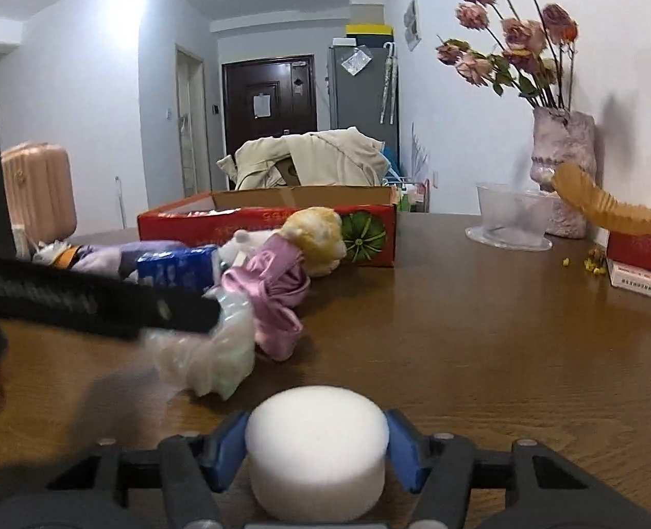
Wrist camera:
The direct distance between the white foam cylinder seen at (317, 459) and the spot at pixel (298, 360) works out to 14.7 centimetres.
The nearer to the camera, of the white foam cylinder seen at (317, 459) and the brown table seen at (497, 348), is the white foam cylinder.
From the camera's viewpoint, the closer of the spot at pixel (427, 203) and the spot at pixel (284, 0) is the spot at pixel (427, 203).
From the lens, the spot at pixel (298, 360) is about 24.8 centimetres away.
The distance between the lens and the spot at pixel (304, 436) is 11.1 centimetres.
